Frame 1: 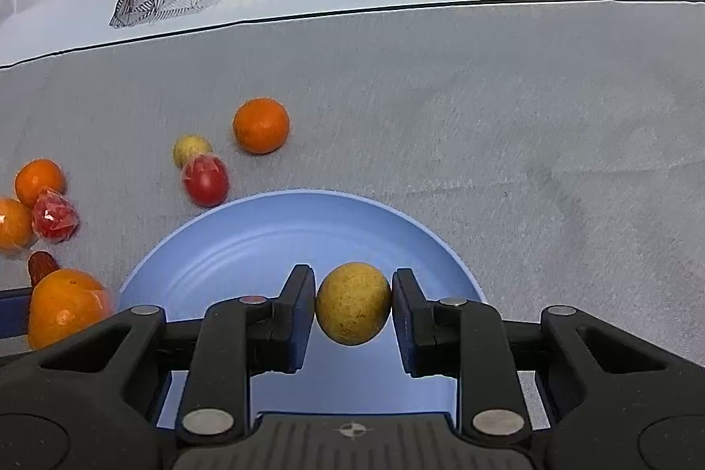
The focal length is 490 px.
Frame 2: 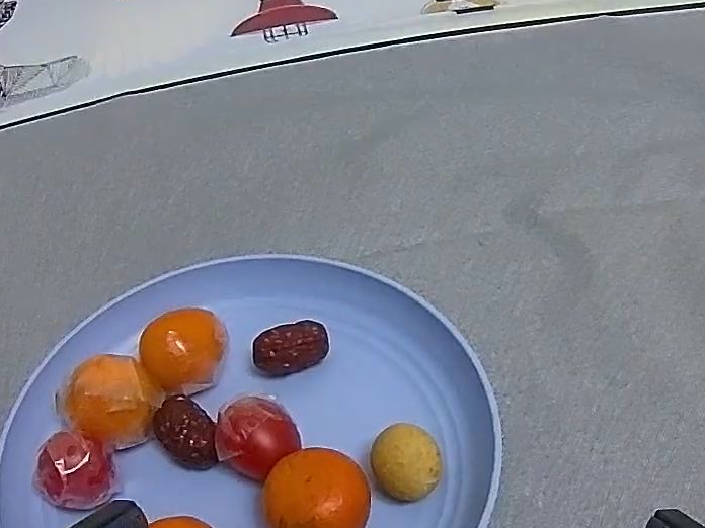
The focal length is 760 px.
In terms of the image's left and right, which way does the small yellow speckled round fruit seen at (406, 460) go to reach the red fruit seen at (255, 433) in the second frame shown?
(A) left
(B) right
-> (A) left
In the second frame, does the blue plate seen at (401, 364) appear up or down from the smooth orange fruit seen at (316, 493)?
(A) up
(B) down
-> (A) up
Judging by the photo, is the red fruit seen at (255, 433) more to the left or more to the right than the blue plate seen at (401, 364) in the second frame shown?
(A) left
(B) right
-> (A) left
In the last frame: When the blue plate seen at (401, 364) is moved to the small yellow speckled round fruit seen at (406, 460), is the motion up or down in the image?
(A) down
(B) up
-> (A) down
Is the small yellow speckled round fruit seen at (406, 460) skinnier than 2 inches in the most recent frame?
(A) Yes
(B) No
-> (A) Yes
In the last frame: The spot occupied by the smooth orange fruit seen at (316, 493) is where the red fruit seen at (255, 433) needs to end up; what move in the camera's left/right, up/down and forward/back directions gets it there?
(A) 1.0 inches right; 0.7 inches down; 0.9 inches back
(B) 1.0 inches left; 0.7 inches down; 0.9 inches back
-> (A) 1.0 inches right; 0.7 inches down; 0.9 inches back
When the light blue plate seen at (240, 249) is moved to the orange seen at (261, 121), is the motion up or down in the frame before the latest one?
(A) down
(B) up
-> (B) up
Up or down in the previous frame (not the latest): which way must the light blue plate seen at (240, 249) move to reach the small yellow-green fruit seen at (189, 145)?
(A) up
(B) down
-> (A) up
